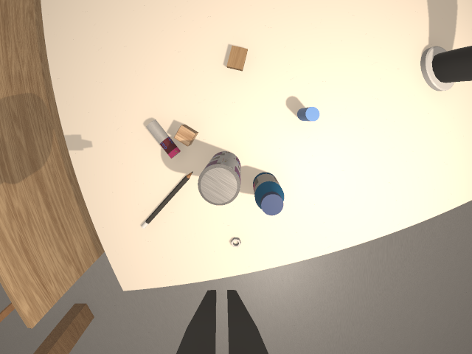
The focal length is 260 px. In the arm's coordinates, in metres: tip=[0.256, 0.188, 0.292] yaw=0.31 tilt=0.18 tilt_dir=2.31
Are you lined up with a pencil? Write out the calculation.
Pencil: at (167, 200)
Where the gripper would land: (234, 178)
Offset right in the picture: about -0.121 m
Offset up in the picture: about -0.039 m
Picture right, in the arm's axes = (cos(yaw), sin(yaw)) = (cos(0.31), sin(0.31)) = (0.952, 0.305)
Picture up, in the arm's axes = (-sin(yaw), cos(yaw)) = (-0.305, 0.952)
Move = offset right * picture right + offset up * picture up = -0.121 * (0.952, 0.305) + (-0.039) * (-0.305, 0.952) = (-0.103, -0.074) m
New position = tip + move = (0.256, 0.188) + (-0.103, -0.074) = (0.153, 0.114) m
Distance to move = sqrt((-0.103)^2 + (-0.074)^2) = 0.127 m
Lined up (within 0.02 m)? 0.127 >= 0.02, so no
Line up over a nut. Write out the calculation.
Nut: at (234, 240)
Where the gripper would land: (234, 178)
Offset right in the picture: about -0.001 m
Offset up in the picture: about -0.113 m
Picture right, in the arm's axes = (cos(yaw), sin(yaw)) = (cos(0.31), sin(0.31)) = (0.952, 0.305)
Picture up, in the arm's axes = (-sin(yaw), cos(yaw)) = (-0.305, 0.952)
Move = offset right * picture right + offset up * picture up = -0.001 * (0.952, 0.305) + (-0.113) * (-0.305, 0.952) = (0.034, -0.108) m
New position = tip + move = (0.256, 0.188) + (0.034, -0.108) = (0.290, 0.080) m
Distance to move = sqrt(0.034^2 + (-0.108)^2) = 0.113 m
Lined up to begin with (within 0.02 m)? 0.113 >= 0.02, so no
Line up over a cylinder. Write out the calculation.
Cylinder: at (308, 113)
Where the gripper would land: (234, 178)
Offset right in the picture: about 0.110 m
Offset up in the picture: about 0.111 m
Picture right, in the arm's axes = (cos(yaw), sin(yaw)) = (cos(0.31), sin(0.31)) = (0.952, 0.305)
Picture up, in the arm's axes = (-sin(yaw), cos(yaw)) = (-0.305, 0.952)
Move = offset right * picture right + offset up * picture up = 0.110 * (0.952, 0.305) + 0.111 * (-0.305, 0.952) = (0.071, 0.139) m
New position = tip + move = (0.256, 0.188) + (0.071, 0.139) = (0.327, 0.327) m
Distance to move = sqrt(0.071^2 + 0.139^2) = 0.156 m
Lined up to begin with (within 0.02 m)? 0.156 >= 0.02, so no
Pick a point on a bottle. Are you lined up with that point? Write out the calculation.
Bottle: at (268, 193)
Where the gripper would land: (234, 178)
Offset right in the picture: about 0.047 m
Offset up in the picture: about 0.004 m
Picture right, in the arm's axes = (cos(yaw), sin(yaw)) = (cos(0.31), sin(0.31)) = (0.952, 0.305)
Picture up, in the arm's axes = (-sin(yaw), cos(yaw)) = (-0.305, 0.952)
Move = offset right * picture right + offset up * picture up = 0.047 * (0.952, 0.305) + 0.004 * (-0.305, 0.952) = (0.044, 0.018) m
New position = tip + move = (0.256, 0.188) + (0.044, 0.018) = (0.300, 0.206) m
Distance to move = sqrt(0.044^2 + 0.018^2) = 0.048 m
Lined up (within 0.02 m)? 0.048 >= 0.02, so no
